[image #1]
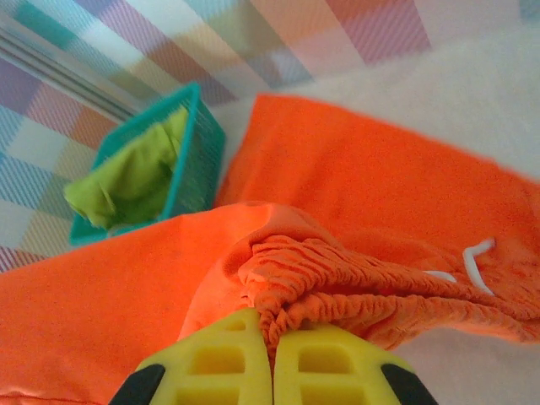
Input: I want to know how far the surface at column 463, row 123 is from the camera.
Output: 34.9 centimeters
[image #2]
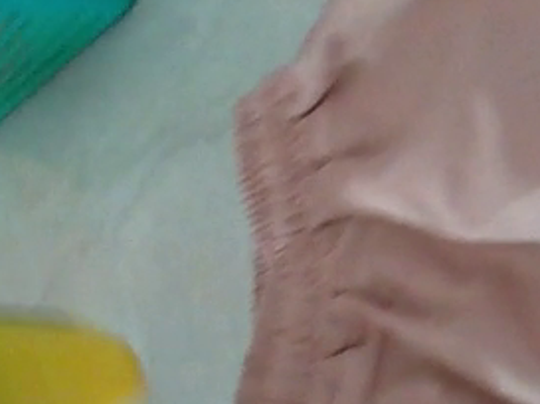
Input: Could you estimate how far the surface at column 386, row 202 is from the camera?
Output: 24.7 centimeters
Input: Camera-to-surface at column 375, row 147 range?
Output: 25.2 centimeters
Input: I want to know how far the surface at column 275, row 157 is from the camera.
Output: 29.0 centimeters
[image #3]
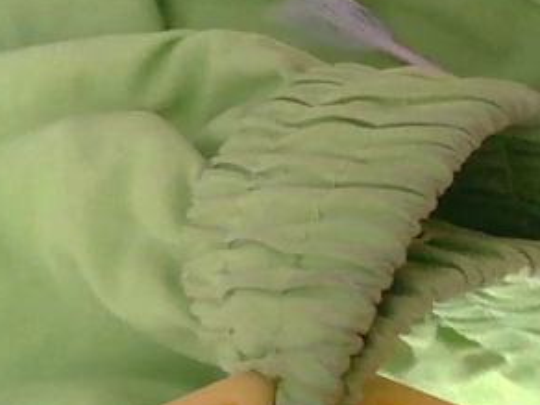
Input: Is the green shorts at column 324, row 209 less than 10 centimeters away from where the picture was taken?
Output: yes
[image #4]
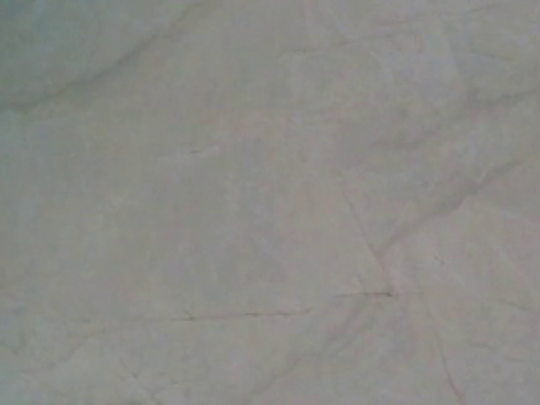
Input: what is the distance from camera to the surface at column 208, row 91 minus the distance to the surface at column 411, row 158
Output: 7.2 centimeters
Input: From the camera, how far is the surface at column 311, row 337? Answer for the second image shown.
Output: 28.1 centimeters
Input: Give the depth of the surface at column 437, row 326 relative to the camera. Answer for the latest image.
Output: 26.4 centimeters
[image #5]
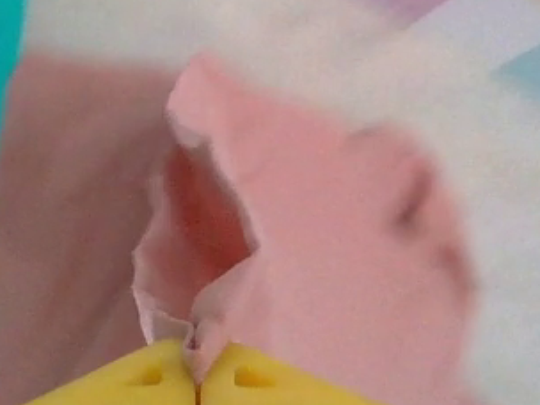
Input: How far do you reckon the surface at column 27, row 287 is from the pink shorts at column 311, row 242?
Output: 16.5 centimeters
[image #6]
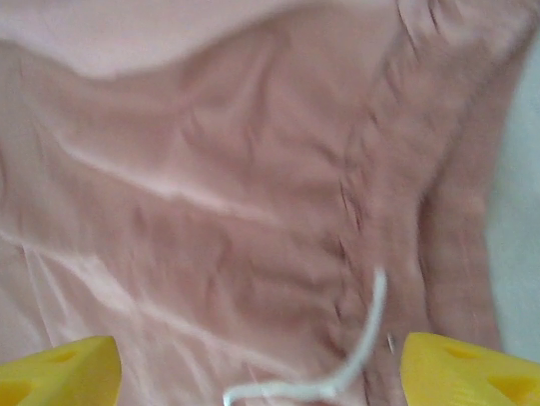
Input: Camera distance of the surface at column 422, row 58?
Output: 19.0 centimeters
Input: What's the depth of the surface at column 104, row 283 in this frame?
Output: 32.5 centimeters
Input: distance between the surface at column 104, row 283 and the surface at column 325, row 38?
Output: 25.8 centimeters
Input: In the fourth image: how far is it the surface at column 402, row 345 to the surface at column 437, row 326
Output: 1.6 centimeters
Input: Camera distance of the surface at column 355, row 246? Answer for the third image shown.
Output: 8.2 centimeters
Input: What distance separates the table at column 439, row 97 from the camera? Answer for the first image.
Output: 37.7 centimeters
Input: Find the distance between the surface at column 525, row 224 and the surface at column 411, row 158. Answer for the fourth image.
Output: 5.5 centimeters
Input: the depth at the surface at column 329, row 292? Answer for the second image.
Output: 27.7 centimeters
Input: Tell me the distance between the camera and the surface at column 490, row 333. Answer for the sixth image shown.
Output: 19.6 centimeters
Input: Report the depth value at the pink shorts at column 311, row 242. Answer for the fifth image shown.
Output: 41.2 centimeters
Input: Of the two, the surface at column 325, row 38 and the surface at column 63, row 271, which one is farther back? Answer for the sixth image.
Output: the surface at column 63, row 271
